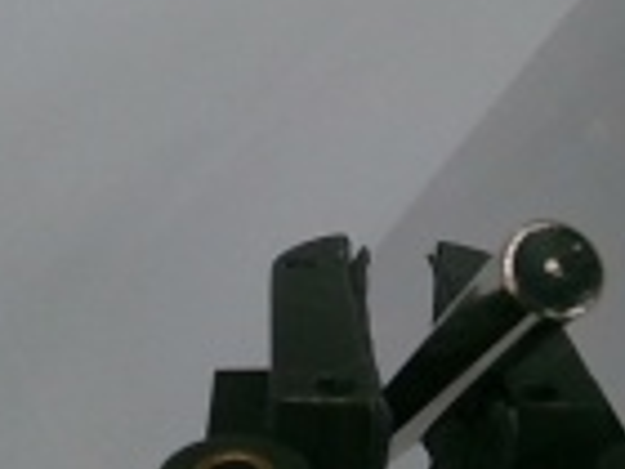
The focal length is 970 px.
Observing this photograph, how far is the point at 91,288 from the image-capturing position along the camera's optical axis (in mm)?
244

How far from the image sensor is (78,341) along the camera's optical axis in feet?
0.78

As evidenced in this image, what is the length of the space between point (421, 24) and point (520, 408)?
223 millimetres

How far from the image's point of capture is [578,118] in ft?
0.88

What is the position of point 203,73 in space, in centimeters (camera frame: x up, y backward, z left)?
(4.6, -27.8, 3.2)

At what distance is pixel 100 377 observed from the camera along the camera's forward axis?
232mm

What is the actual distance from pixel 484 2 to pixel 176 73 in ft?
0.31

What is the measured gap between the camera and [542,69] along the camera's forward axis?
279mm

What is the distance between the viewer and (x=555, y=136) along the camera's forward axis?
266 millimetres

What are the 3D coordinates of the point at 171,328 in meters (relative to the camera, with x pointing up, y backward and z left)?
(-0.023, -0.238, 0.035)

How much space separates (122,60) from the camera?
0.922 ft

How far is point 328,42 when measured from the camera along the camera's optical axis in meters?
0.28

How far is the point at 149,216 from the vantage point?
0.835ft

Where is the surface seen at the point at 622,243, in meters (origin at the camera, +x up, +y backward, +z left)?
(-0.002, -0.247, -0.078)
